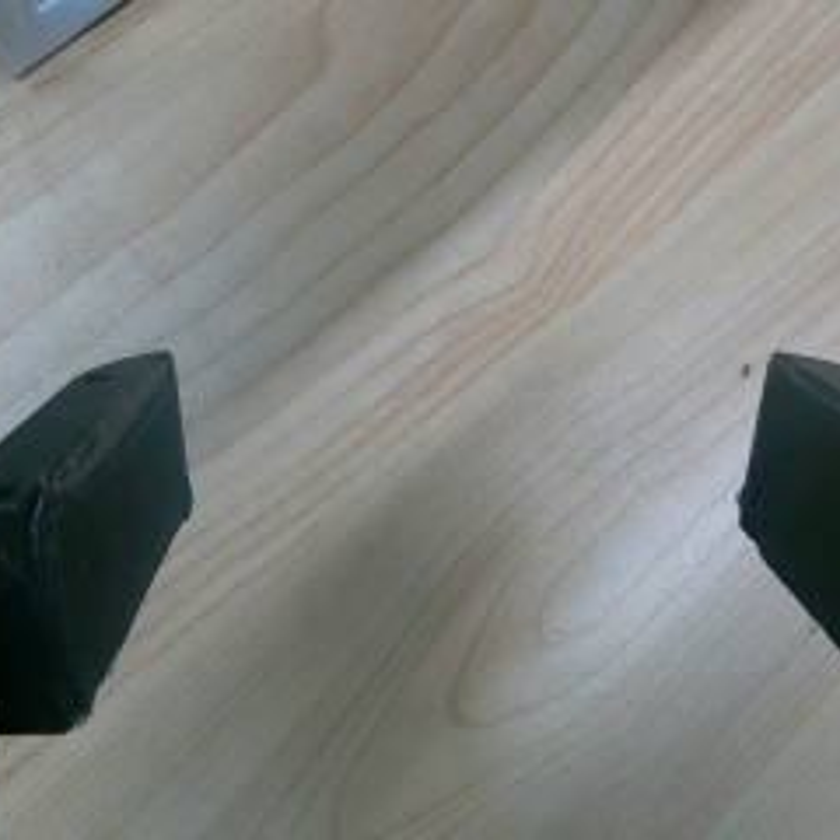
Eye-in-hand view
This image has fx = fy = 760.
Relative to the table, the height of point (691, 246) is 0.0 centimeters.
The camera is 14.5 centimeters above the table.
